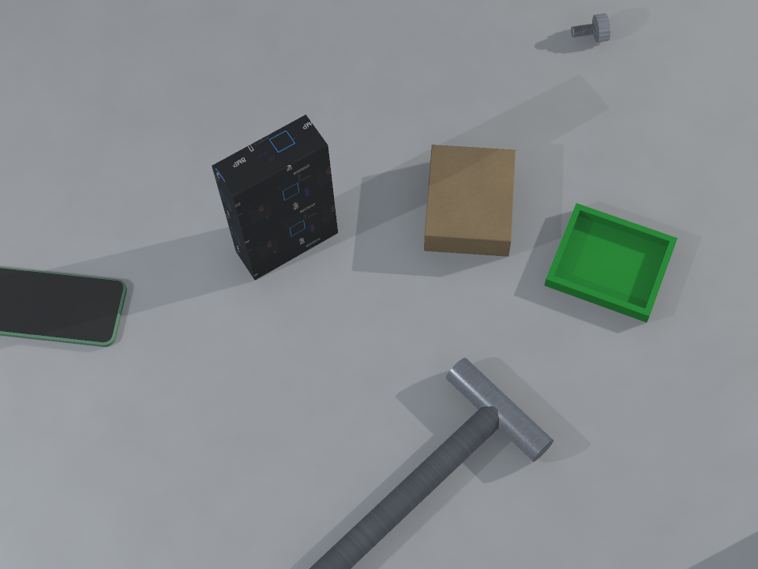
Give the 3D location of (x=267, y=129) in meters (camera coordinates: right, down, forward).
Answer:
(-0.115, -0.159, 1.295)

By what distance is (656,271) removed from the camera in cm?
121.3

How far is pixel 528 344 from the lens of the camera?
1188 mm

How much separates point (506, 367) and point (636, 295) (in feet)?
0.476

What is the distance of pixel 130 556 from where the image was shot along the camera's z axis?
3.646ft

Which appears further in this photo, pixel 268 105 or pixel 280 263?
pixel 268 105

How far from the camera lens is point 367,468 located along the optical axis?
1.140 meters

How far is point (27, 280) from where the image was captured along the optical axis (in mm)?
1219

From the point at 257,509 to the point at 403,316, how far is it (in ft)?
0.747

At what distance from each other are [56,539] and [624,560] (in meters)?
0.500

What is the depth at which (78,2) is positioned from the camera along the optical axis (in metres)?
1.370

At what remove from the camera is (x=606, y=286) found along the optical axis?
1208 millimetres

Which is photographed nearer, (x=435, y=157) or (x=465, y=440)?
(x=465, y=440)

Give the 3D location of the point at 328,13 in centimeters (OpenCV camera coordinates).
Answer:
(-5.4, -29.0, 135.5)

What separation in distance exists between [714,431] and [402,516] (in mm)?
296

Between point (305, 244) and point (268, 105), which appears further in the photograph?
point (268, 105)

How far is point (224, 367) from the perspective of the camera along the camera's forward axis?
1185 millimetres
